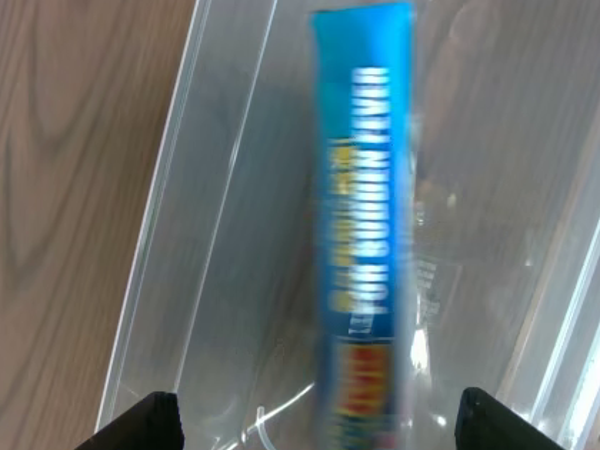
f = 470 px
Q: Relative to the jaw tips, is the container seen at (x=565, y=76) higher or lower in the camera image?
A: Higher
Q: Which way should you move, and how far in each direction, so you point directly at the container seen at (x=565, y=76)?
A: Right 10.9 cm, then up 5.3 cm
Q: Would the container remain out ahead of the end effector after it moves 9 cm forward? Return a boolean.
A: True
